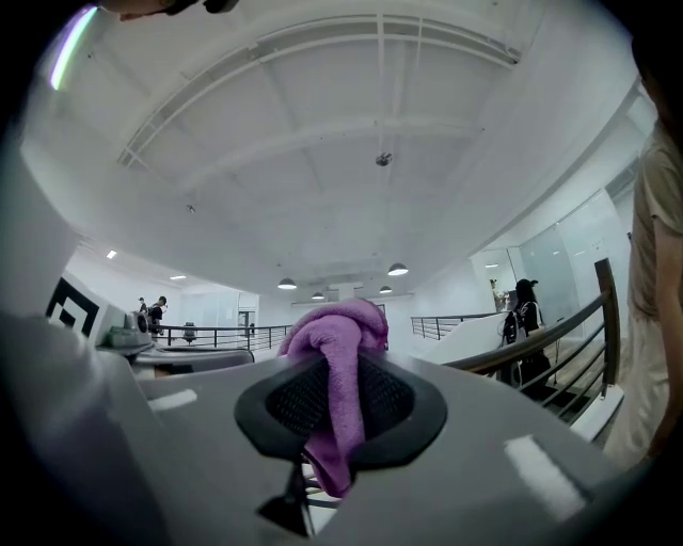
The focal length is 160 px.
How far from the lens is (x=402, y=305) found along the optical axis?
7.767 meters

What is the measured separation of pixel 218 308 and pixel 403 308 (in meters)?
8.365

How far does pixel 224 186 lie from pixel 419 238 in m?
5.165

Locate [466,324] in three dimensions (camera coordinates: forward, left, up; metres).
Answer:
(1.766, -1.601, -0.769)

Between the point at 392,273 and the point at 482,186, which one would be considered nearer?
the point at 482,186

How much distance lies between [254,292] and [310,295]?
345.1 centimetres

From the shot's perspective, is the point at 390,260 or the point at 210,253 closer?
the point at 210,253

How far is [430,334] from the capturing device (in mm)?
5137

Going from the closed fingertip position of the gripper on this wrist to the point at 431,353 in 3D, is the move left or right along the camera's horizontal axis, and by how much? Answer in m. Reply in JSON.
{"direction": "right", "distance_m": 1.080}

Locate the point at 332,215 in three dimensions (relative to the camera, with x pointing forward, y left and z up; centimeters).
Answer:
(368.4, 30.6, 119.4)

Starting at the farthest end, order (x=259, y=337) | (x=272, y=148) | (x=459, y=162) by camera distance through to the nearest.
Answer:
(x=259, y=337), (x=459, y=162), (x=272, y=148)

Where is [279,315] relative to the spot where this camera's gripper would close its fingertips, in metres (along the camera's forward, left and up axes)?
(6.634, 2.961, -2.121)

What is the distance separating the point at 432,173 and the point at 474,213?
1057mm

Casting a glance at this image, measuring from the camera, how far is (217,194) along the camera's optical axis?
8.359 ft

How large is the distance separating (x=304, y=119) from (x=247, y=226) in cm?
299.9

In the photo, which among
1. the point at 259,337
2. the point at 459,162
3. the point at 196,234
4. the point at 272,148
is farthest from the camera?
the point at 259,337

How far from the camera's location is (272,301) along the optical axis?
6.230m

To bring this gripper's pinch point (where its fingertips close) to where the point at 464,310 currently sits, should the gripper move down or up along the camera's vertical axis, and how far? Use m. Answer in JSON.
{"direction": "down", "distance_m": 1.036}

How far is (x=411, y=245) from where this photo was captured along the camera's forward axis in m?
5.086

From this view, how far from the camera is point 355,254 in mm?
5536

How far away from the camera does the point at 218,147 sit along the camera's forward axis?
65.67 inches

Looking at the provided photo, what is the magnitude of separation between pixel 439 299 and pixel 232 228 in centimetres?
642.3

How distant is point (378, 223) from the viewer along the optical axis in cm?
403.1

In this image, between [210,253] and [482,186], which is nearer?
[482,186]

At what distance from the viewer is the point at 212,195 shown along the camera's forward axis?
8.351ft

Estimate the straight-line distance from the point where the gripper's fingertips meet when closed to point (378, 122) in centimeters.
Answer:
250.6

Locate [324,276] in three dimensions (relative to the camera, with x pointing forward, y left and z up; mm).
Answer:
(7189, 923, -456)
